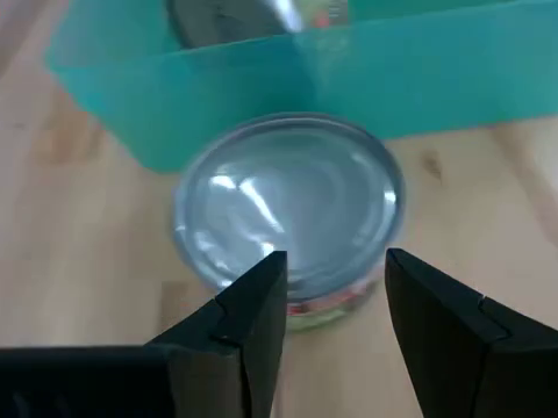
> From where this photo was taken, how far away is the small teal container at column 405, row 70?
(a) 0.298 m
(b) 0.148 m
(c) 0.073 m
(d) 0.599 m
b
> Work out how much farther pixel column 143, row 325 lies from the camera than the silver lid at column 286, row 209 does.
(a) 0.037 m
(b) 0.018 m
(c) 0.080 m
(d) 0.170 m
a
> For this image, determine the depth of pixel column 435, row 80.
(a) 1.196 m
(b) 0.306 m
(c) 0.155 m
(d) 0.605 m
c
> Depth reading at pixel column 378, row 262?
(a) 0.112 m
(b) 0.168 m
a
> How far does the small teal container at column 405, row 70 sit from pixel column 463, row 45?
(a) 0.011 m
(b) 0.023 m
b
